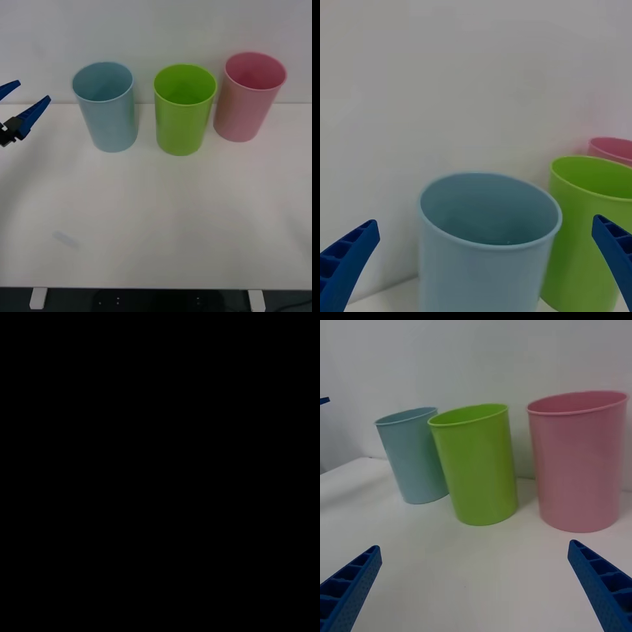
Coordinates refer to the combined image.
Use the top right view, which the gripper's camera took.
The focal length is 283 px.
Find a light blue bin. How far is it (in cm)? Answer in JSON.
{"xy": [482, 274], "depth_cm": 26.1}
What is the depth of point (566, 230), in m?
0.41
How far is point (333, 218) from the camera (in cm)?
37.6
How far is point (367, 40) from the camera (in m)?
0.34
